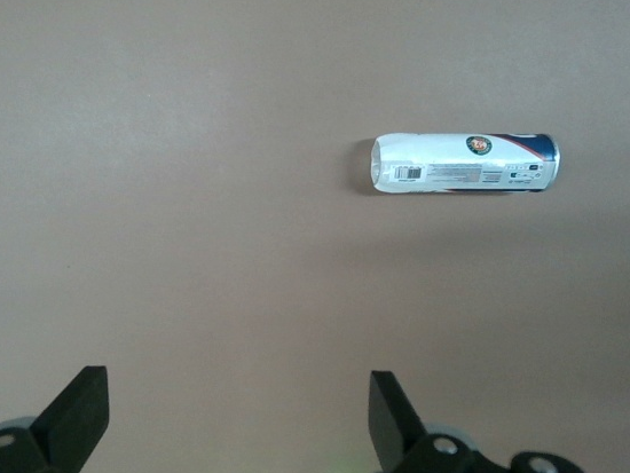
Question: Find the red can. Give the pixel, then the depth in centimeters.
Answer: I'd need a view that shows the red can, and this one doesn't.

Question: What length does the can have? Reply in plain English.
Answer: Lengthwise, the can comes in at around 22.2 cm.

